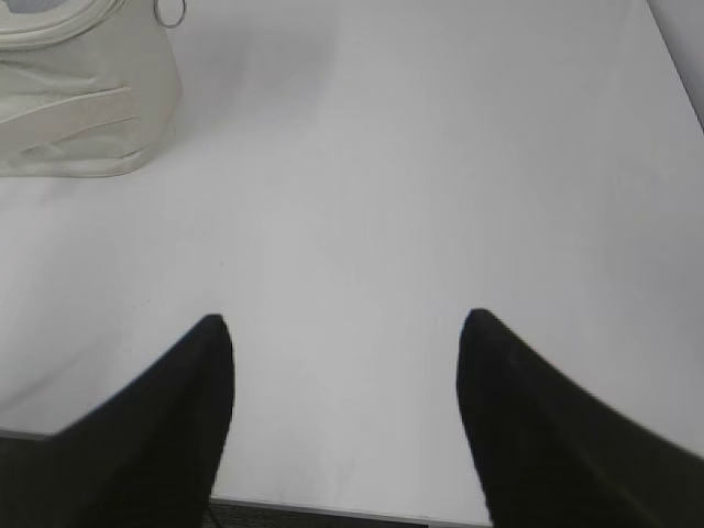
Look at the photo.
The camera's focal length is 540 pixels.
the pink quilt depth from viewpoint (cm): Not in frame
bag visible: True
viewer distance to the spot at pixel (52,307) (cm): 40.2
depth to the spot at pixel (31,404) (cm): 36.1
